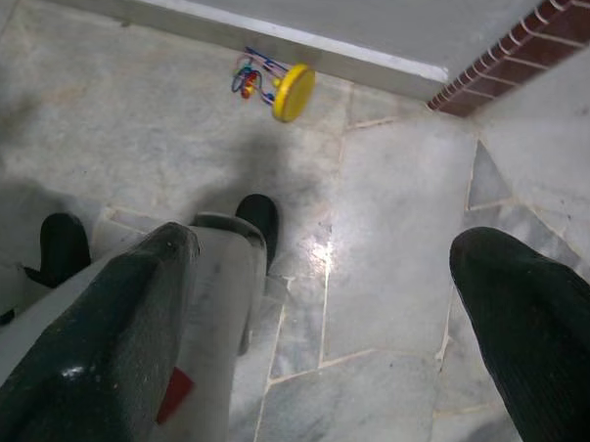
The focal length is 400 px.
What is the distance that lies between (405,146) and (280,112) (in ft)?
0.681

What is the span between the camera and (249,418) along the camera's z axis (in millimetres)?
628

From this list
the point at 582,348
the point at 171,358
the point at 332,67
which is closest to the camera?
the point at 582,348

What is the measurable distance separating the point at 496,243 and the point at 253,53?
0.587 m

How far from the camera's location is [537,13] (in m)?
0.344

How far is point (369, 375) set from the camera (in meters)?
0.630

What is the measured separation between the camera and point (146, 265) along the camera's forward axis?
2.88 inches

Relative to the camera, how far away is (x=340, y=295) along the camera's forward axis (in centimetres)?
62.9

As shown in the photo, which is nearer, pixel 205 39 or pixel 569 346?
pixel 569 346

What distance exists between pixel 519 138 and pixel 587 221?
173 millimetres

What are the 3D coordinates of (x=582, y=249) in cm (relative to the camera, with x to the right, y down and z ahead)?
(46.0, 4.6, 63.3)

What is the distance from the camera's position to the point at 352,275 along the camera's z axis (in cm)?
62.9

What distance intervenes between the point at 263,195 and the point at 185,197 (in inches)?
4.91

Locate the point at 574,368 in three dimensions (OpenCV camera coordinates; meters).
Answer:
(0.043, 0.022, 0.060)

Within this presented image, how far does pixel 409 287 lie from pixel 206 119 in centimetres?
41.7

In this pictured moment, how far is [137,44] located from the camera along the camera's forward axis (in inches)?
24.42

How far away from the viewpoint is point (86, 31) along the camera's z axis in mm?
621

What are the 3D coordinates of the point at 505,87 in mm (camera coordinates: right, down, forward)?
(254, -161, 477)

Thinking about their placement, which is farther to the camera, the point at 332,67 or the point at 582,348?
the point at 332,67

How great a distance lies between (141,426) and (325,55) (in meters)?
0.556

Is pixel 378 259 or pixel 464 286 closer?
pixel 464 286

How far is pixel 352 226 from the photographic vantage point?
0.628 meters

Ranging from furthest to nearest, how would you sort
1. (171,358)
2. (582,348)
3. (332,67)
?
(332,67) > (171,358) > (582,348)
